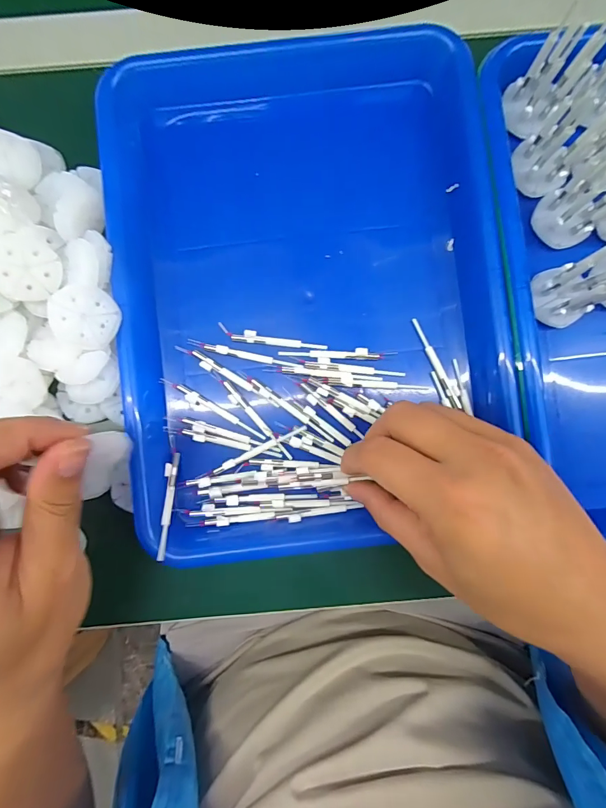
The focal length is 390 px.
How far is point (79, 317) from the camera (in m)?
0.23
